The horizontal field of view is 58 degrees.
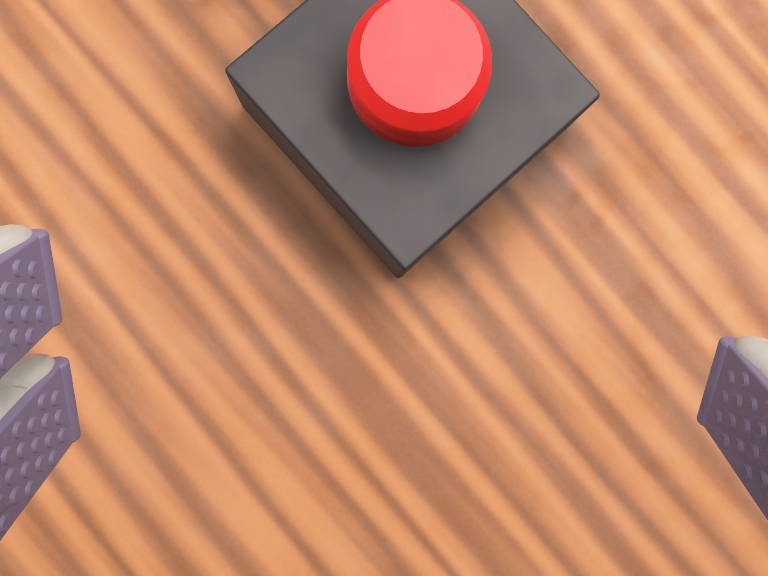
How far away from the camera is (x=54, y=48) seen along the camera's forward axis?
355 millimetres

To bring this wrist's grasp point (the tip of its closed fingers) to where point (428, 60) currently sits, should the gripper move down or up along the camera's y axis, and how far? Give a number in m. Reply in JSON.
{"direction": "up", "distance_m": 0.104}

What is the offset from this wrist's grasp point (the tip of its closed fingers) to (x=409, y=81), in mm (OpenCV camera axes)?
(10, -95, 146)

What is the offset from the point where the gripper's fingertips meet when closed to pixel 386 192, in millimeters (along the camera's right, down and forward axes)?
(1, -55, 175)

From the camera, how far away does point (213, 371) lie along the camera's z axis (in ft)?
1.141

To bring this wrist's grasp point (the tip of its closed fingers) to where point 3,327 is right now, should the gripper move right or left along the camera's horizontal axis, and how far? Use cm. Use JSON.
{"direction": "left", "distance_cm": 6.1}

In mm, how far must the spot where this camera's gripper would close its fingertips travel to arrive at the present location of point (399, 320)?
222

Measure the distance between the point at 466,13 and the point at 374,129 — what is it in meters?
0.060

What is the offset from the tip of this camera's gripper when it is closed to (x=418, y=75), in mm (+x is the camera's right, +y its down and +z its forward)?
(13, -98, 146)

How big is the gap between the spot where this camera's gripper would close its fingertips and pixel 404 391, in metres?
0.223

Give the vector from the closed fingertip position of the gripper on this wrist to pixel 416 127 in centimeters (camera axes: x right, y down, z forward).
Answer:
(1.3, -7.8, 15.1)

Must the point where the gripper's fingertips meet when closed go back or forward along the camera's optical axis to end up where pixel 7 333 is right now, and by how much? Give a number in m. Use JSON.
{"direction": "back", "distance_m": 0.020}

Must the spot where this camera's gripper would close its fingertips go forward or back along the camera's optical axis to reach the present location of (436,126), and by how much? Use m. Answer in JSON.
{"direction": "forward", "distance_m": 0.151}

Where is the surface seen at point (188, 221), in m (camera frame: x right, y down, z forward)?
(-0.098, -0.033, 0.352)

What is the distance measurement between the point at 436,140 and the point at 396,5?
0.187ft

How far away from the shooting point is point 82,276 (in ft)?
1.142

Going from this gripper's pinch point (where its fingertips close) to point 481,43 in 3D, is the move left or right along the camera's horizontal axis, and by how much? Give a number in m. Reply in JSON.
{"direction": "right", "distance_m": 0.039}

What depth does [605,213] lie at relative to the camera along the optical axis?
0.362m

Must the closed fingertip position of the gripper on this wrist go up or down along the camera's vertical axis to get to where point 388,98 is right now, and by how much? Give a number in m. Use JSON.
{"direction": "up", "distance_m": 0.088}

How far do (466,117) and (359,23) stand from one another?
0.189ft
